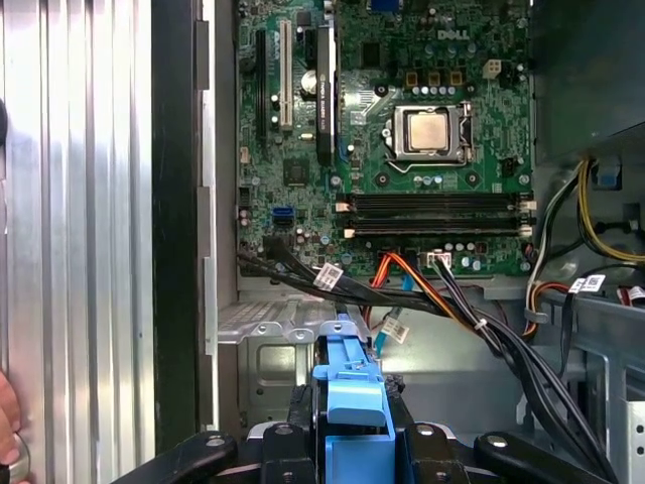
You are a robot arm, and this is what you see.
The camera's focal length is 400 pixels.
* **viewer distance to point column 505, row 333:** 0.271 meters
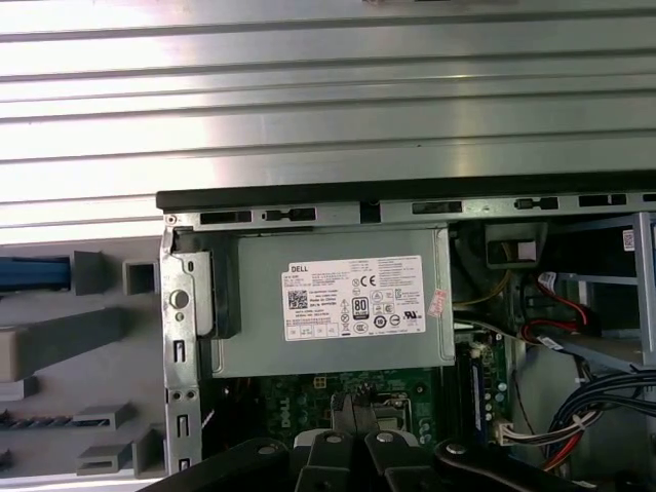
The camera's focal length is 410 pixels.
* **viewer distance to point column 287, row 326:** 0.220 meters
